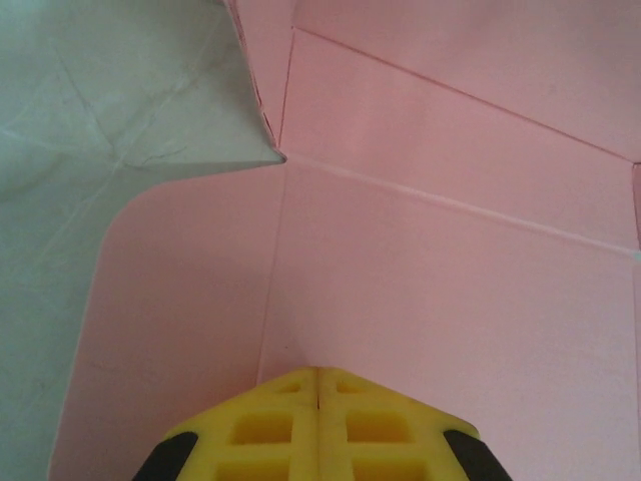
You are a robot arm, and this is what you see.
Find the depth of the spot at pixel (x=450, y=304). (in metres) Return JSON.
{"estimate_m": 0.12}
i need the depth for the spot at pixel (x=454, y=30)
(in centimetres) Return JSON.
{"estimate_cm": 12}
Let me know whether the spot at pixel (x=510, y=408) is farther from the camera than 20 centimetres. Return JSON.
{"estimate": false}
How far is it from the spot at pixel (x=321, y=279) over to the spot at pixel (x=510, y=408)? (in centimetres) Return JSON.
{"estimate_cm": 7}
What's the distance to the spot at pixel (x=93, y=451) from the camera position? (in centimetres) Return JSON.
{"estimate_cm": 8}
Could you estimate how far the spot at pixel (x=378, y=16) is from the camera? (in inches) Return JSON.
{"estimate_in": 5}
